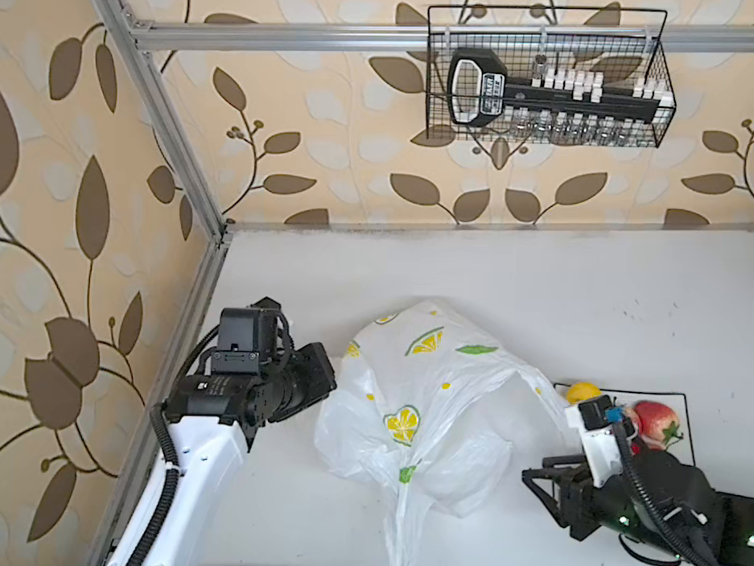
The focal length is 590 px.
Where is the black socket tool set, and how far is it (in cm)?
(480, 93), 86.4 cm
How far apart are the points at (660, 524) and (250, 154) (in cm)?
95.4
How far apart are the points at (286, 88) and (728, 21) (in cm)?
72.8
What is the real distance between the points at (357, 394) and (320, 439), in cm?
7.7
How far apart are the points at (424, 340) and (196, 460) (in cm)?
43.9
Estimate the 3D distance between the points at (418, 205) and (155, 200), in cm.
48.7
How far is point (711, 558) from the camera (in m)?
0.54
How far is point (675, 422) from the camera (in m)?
0.90
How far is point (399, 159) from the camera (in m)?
1.14
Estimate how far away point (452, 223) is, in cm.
126.9
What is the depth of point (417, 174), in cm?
117.0
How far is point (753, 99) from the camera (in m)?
1.03
